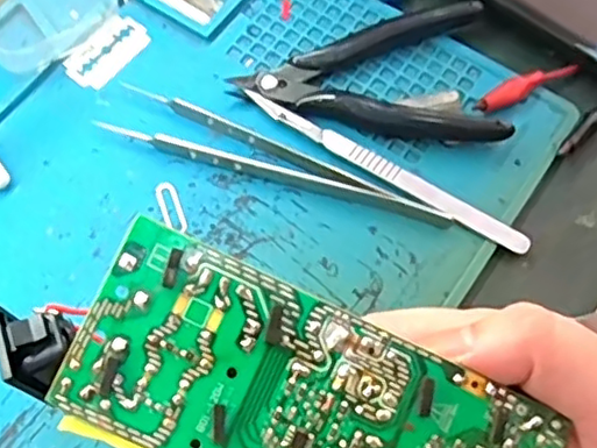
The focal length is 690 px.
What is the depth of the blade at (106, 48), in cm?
31.9
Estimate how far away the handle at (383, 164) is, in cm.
29.6
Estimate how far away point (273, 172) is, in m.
0.292
